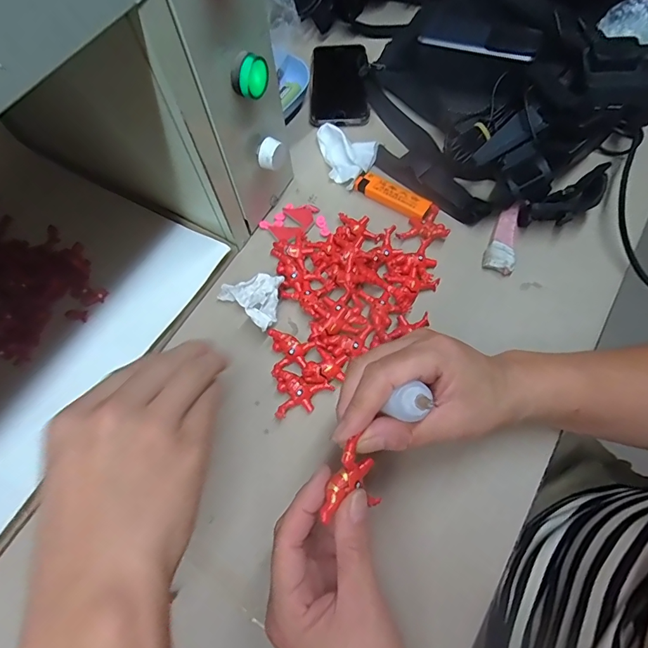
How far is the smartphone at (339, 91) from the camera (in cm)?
49.5
